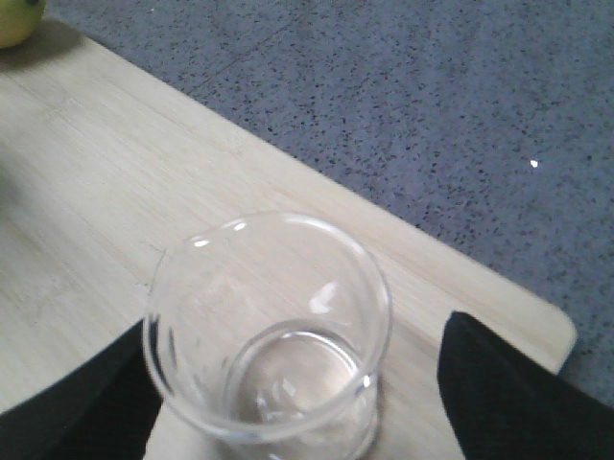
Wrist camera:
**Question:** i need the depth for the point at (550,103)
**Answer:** roughly 23.7 centimeters

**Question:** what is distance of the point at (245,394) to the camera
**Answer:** roughly 13.9 centimeters

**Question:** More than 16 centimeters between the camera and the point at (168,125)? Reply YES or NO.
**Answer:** YES

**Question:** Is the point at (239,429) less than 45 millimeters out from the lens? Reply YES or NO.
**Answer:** NO

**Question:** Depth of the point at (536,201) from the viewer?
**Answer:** roughly 20.0 centimeters

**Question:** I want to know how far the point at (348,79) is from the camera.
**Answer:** roughly 26.4 centimeters

